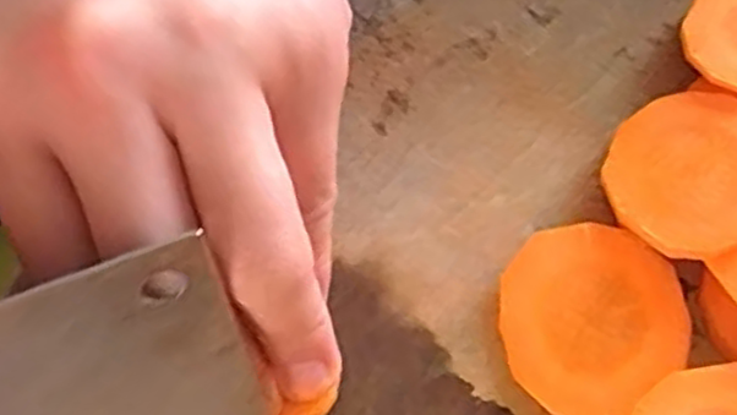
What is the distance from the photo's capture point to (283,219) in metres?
0.170

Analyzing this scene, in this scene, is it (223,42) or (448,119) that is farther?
(448,119)

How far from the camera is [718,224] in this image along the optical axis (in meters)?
0.201

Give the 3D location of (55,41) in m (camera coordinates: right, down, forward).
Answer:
(-0.054, -0.029, 0.152)

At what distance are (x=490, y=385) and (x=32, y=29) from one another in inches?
5.20

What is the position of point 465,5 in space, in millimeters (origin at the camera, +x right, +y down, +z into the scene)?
(28, -59, 246)

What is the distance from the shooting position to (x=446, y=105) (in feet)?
0.781

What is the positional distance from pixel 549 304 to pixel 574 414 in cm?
2.7

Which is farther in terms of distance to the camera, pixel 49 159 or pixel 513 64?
pixel 513 64

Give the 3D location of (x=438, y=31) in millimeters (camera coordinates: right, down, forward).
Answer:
(20, -51, 244)

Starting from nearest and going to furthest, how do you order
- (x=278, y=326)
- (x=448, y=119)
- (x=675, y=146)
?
(x=278, y=326) < (x=675, y=146) < (x=448, y=119)

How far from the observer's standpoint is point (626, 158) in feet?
0.713

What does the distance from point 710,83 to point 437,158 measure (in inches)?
2.94

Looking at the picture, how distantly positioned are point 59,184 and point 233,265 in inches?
1.43

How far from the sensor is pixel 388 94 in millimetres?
241

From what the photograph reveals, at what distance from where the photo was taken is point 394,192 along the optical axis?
0.759 feet

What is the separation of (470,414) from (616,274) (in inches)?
1.97

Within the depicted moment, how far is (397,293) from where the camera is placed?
0.223m

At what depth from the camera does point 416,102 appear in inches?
9.41

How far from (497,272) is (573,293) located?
2.1 cm

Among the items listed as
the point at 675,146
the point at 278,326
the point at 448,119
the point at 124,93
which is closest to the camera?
the point at 124,93

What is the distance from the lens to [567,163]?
0.229 m

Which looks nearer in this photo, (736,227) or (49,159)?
(49,159)
